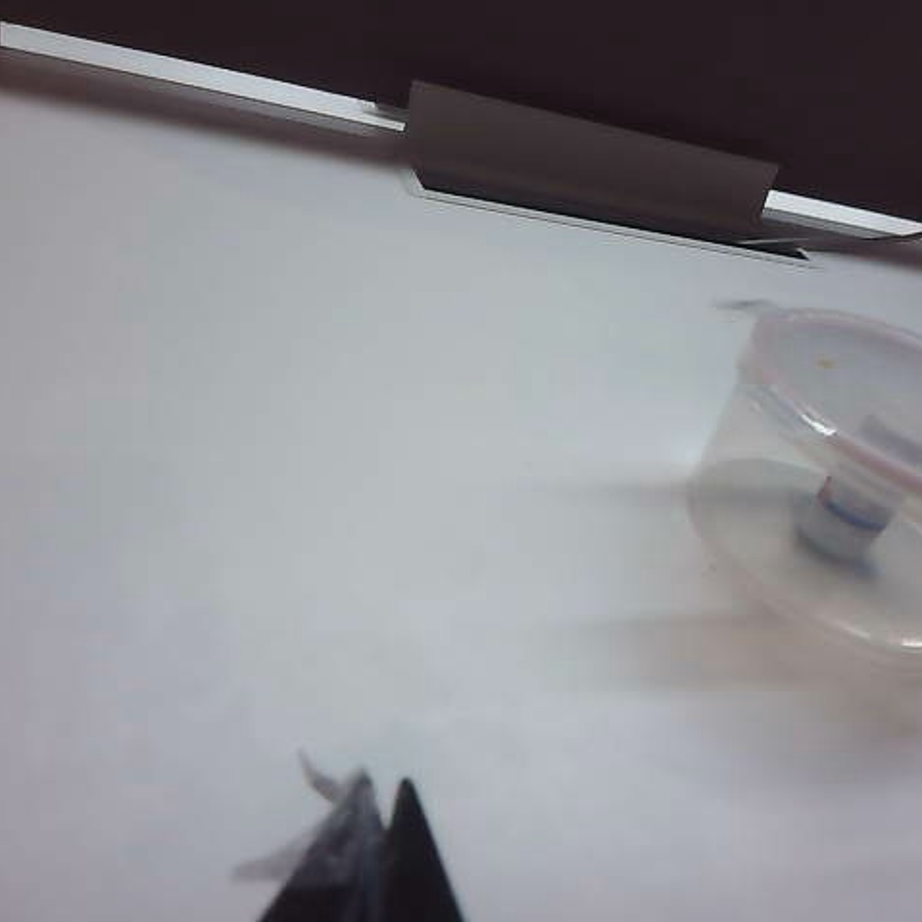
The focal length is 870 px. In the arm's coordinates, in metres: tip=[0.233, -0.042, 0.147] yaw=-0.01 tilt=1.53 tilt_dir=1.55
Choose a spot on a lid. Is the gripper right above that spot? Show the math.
Lid: at (874, 398)
Spot straight below the gripper: below the image
Error right in the image ~ 0.214 m
Error up in the image ~ 0.303 m
Image right, in the arm's axes = (cos(yaw), sin(yaw)) = (cos(-0.01), sin(-0.01)) = (1.000, -0.010)
Image up, in the arm's axes = (-sin(yaw), cos(yaw)) = (0.010, 1.000)
Move = error right * image right + error up * image up = 0.214 * (1.000, -0.010) + 0.303 * (0.010, 1.000) = (0.217, 0.301) m
Goal = tip + move = (0.233, -0.042) + (0.217, 0.301) = (0.450, 0.259) m
Distance to move = sqrt(0.217**2 + 0.301**2) = 0.371 m
Lined up (within 0.02 m)? 0.371 >= 0.02, so no
